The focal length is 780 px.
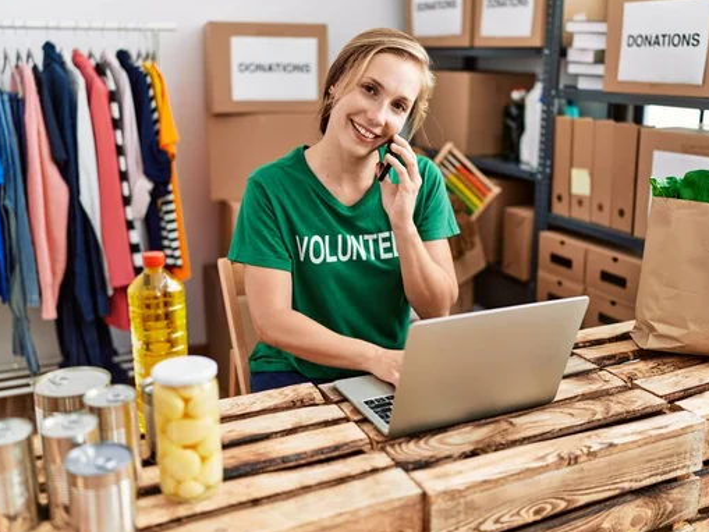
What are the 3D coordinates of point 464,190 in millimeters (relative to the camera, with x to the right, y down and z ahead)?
(475, -327, 3342)

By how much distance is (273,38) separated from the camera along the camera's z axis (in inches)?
132

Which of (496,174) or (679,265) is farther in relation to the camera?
(496,174)

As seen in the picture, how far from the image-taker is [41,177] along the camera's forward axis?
9.45 feet

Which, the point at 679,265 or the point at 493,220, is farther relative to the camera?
the point at 493,220

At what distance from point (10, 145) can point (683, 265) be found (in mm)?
2348

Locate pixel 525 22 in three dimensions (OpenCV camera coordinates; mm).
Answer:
(676, -958, 3045)

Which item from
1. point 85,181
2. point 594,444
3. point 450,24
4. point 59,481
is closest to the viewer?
point 59,481

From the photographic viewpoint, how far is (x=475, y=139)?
3.49 metres

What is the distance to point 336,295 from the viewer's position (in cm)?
169

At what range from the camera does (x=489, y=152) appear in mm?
3544

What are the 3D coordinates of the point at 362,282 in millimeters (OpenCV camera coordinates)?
(19, 35, 1710)

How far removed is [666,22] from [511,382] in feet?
5.56

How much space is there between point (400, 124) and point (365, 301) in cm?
39

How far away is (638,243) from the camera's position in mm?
2661

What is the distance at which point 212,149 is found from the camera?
3380 mm

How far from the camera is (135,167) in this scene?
3.04 m

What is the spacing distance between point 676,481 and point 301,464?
600mm

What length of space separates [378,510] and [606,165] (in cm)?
207

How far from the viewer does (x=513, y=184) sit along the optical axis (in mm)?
3429

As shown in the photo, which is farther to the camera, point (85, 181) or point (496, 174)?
point (496, 174)

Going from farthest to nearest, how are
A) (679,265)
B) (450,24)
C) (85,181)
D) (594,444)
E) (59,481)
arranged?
(450,24), (85,181), (679,265), (594,444), (59,481)

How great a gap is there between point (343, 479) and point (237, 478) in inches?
5.6
